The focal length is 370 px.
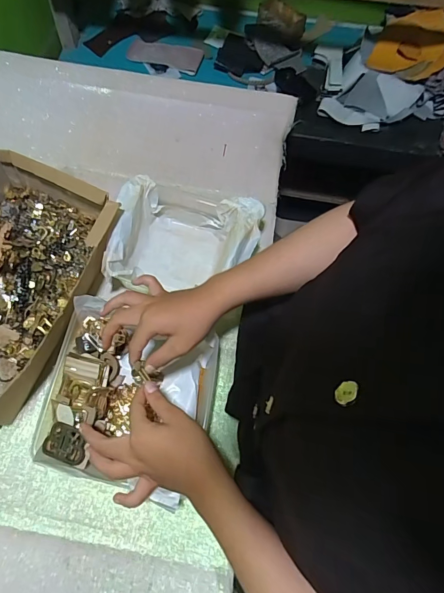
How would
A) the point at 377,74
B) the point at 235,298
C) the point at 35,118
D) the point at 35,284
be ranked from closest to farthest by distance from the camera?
1. the point at 235,298
2. the point at 35,284
3. the point at 35,118
4. the point at 377,74

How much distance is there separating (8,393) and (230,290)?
0.28 m

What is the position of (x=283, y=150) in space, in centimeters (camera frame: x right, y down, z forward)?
(10.7, -27.6, 69.4)

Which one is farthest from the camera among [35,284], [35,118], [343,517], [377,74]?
[377,74]

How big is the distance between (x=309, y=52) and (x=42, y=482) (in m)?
1.04

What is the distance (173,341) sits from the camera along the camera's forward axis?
1.327 feet

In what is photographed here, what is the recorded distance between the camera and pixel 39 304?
0.51 meters

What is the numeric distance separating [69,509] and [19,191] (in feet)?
1.50

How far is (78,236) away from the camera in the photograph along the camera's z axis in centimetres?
52.9

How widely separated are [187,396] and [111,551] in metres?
0.20

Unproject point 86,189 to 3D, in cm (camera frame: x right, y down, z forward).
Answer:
(-19.0, -15.1, 48.5)

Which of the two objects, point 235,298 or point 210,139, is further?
point 210,139

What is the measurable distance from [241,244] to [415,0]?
0.58m

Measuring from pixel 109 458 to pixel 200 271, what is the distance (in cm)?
29.4

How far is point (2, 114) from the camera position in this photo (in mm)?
610

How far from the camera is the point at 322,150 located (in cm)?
87.3

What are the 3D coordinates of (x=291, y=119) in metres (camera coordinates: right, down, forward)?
(0.123, -0.335, 0.694)

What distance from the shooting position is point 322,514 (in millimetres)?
228

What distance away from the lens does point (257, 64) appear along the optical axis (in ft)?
2.93

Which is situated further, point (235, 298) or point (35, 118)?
point (35, 118)

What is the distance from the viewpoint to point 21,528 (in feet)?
1.47

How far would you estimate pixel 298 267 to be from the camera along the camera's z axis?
41.0 cm
